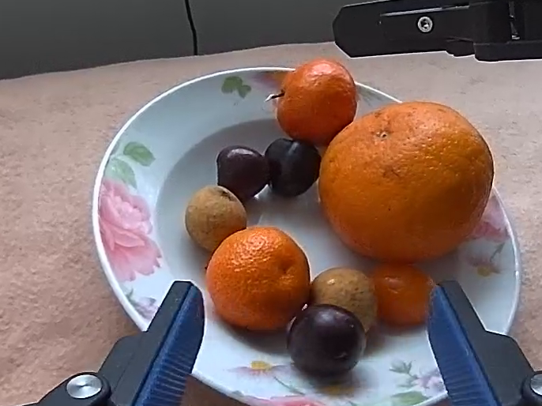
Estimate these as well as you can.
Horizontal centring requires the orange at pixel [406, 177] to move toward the left.
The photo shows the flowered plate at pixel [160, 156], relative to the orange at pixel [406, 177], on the left.
